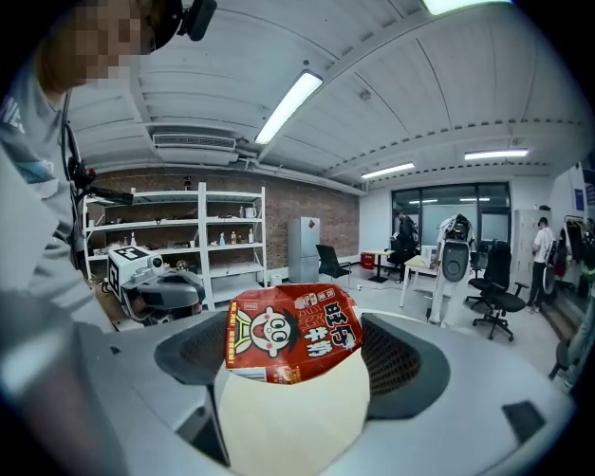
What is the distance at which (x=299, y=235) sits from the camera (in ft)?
10.055

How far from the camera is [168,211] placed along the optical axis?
2063 millimetres

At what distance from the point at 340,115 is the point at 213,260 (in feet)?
10.956

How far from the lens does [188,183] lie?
1.871 metres

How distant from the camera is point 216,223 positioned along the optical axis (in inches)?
90.26

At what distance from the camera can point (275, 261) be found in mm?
3369

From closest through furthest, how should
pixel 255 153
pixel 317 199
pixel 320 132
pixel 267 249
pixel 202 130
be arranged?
1. pixel 202 130
2. pixel 320 132
3. pixel 255 153
4. pixel 267 249
5. pixel 317 199

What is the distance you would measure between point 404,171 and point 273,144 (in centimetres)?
379.7

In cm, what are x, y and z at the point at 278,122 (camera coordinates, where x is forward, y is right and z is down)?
(146.3, -21.5, -139.0)

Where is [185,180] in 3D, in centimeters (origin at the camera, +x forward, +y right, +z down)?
(183.0, -175.3, -92.7)

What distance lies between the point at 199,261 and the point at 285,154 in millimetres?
2851

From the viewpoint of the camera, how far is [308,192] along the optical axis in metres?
3.900

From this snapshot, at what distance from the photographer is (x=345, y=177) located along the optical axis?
170.03 inches

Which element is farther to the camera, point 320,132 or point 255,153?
point 255,153

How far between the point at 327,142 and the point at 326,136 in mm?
219

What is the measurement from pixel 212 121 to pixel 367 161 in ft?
10.205

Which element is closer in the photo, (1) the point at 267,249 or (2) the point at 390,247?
(1) the point at 267,249

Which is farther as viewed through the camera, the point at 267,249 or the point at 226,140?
the point at 267,249

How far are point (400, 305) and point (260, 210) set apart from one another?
10.251ft

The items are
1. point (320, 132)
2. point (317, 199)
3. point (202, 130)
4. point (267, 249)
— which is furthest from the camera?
point (317, 199)

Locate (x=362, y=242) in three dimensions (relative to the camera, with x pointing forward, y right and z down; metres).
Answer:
(5.299, 2.491, 0.155)

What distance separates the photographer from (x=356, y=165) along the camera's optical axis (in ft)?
10.325

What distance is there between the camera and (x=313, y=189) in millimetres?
4005
